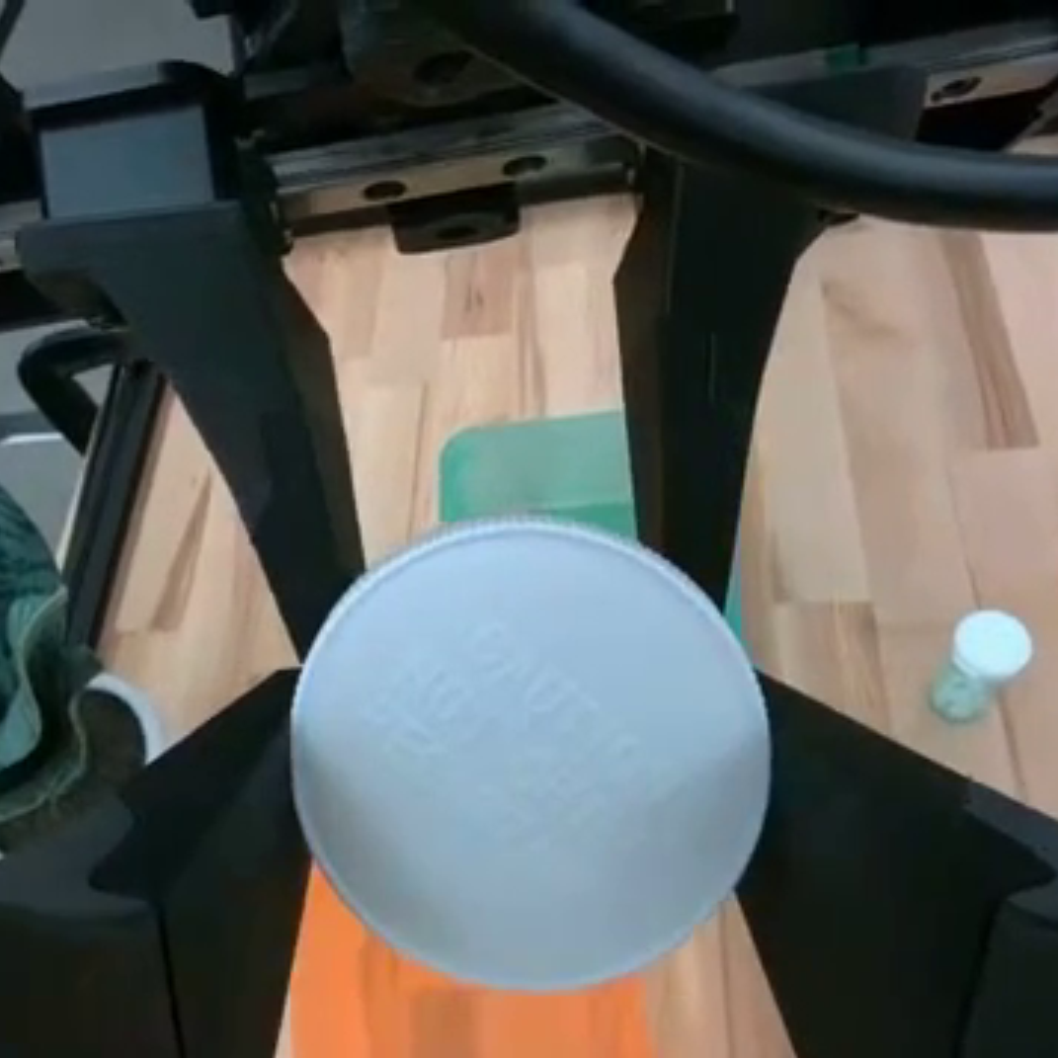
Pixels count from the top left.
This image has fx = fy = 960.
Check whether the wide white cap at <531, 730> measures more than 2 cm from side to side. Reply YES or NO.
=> YES
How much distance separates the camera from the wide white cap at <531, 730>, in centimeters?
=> I'd estimate 8.7 cm.
